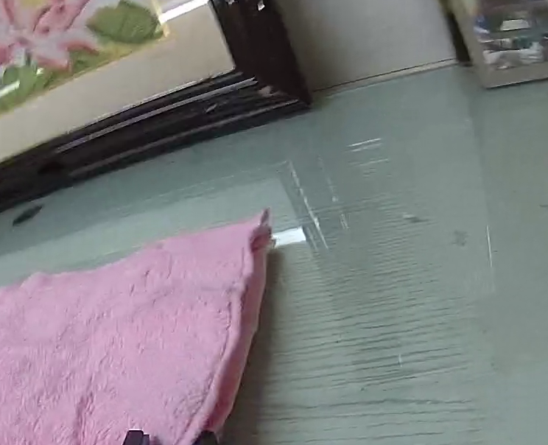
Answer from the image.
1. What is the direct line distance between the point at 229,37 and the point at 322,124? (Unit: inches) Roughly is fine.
4
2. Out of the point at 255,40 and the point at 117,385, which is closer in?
point at 117,385
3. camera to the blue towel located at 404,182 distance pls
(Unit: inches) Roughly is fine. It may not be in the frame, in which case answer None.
None
